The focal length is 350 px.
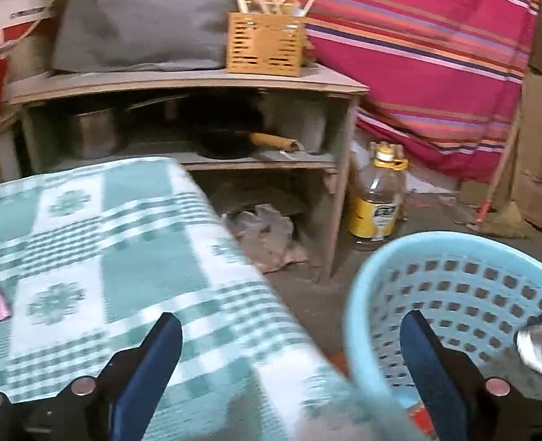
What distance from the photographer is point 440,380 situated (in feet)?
0.248

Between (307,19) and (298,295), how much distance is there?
31.16 inches

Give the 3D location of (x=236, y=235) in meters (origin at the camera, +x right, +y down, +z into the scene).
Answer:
(-0.090, 0.039, 0.907)

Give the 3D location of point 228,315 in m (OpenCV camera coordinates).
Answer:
(-0.028, 0.062, 0.221)

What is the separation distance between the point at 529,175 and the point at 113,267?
67.10 inches

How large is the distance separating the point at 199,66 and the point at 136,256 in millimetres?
555

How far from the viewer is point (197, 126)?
0.790 m

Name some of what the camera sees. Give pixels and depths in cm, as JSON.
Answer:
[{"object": "oil bottle", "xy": [377, 199], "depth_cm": 104.6}, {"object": "light blue perforated basket", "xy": [452, 287], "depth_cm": 30.6}, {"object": "green checked tablecloth", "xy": [132, 253], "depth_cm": 27.1}]

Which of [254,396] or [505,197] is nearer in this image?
[254,396]

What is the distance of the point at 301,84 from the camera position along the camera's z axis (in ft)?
2.144

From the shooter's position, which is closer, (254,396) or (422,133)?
(254,396)

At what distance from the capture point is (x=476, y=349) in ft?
1.039

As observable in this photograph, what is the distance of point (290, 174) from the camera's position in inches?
43.73

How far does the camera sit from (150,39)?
2.134 ft

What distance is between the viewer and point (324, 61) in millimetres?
974

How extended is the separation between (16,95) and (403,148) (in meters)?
1.259

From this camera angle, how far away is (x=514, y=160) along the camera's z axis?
1.264 meters

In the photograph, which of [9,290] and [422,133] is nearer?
[9,290]
